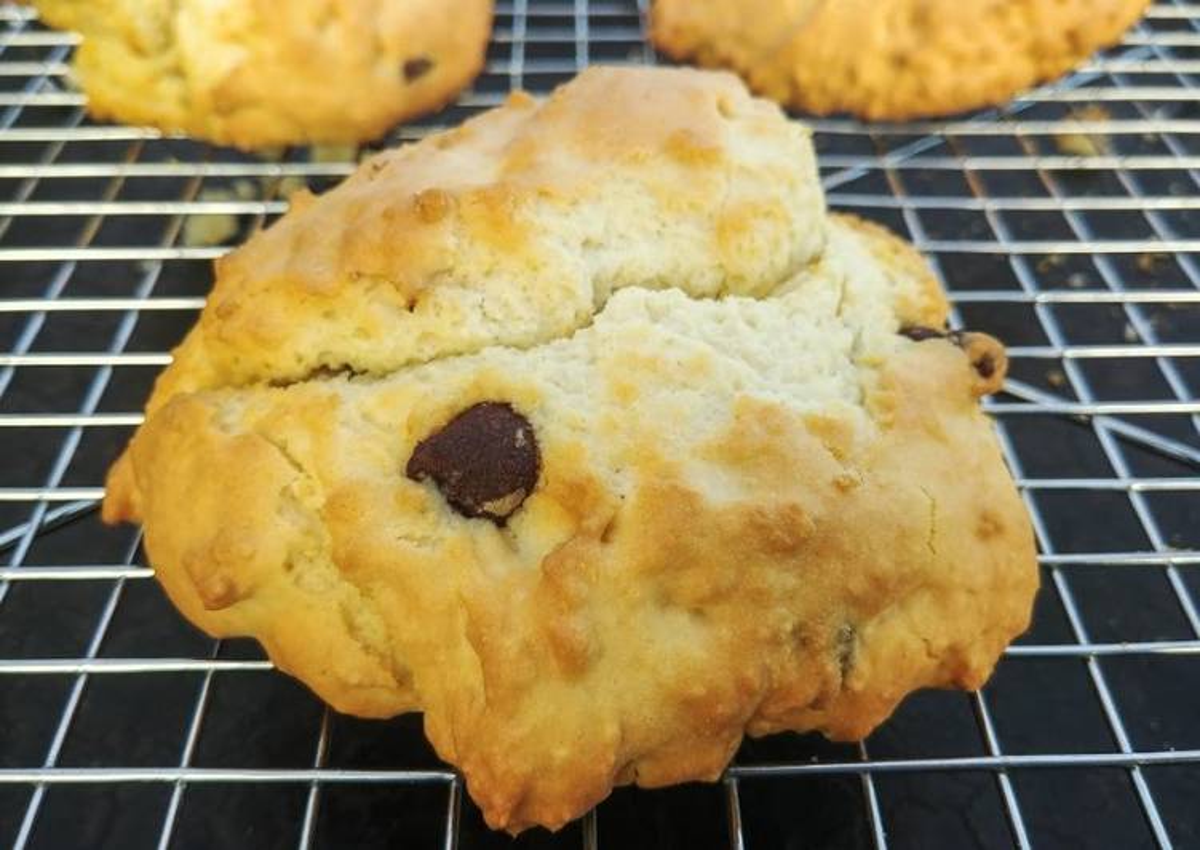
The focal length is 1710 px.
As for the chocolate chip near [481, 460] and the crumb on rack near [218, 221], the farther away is the crumb on rack.
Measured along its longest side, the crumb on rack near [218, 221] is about 1.1 centimeters.
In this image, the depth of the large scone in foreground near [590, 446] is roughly 15.0 centimeters.
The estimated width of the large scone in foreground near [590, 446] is 7.8 centimeters.
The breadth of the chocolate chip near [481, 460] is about 1.2 centimeters.
